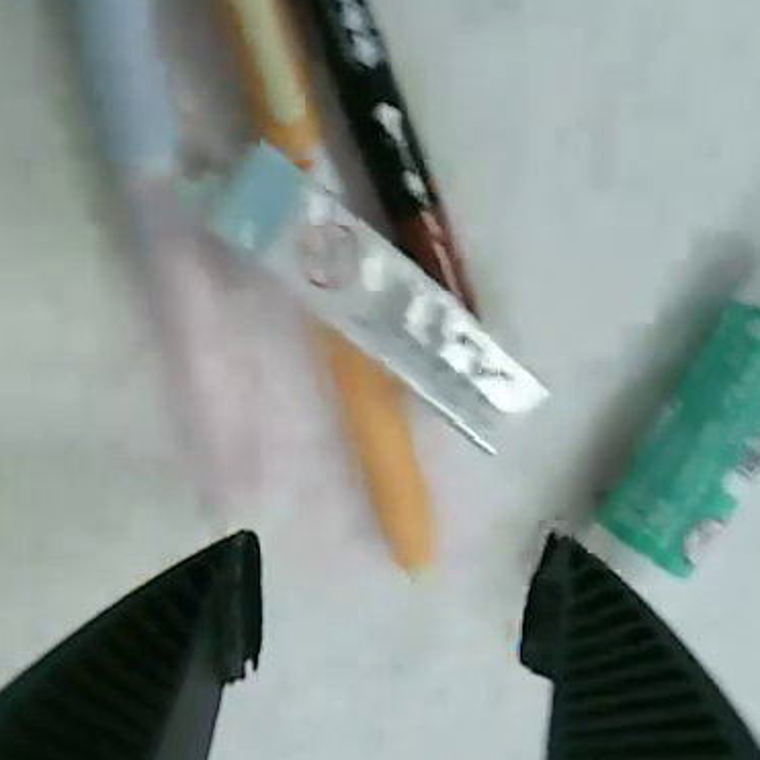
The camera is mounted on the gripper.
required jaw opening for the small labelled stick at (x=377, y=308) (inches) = 0.6
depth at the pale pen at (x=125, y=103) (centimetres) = 15.2
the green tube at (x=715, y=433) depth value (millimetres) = 165
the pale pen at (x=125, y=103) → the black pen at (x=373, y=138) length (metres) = 0.041
